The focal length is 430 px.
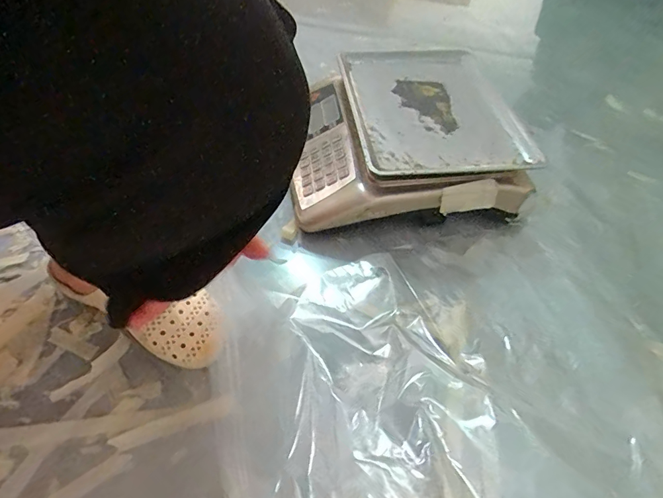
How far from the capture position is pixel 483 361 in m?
0.476

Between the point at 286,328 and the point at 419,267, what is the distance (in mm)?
199

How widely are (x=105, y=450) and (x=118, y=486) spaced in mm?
39

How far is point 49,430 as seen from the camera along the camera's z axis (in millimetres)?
437

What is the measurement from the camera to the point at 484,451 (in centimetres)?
37.7

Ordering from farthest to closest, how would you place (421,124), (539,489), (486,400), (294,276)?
(421,124), (294,276), (486,400), (539,489)

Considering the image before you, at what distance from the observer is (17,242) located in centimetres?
58.3

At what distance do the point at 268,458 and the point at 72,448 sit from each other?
200 mm

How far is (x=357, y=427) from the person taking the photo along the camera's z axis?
42.7 cm

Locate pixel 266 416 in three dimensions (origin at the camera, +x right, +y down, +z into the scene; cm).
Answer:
(-6.5, 16.8, 43.3)

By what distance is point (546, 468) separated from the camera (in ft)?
1.222

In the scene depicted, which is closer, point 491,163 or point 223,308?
point 223,308

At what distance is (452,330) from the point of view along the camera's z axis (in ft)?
1.660

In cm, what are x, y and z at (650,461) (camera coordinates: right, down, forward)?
(31.9, 21.3, 43.1)

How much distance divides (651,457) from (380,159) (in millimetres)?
441

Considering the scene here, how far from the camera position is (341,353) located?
0.487 m

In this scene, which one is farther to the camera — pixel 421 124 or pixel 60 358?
pixel 421 124

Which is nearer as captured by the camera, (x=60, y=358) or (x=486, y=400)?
(x=486, y=400)

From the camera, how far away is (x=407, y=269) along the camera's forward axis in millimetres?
573

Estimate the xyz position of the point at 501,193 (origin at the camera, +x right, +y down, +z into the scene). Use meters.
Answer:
(0.243, -0.080, 0.615)

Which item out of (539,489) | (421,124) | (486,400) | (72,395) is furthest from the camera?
(421,124)

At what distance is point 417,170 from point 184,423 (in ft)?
1.304

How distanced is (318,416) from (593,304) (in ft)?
1.260
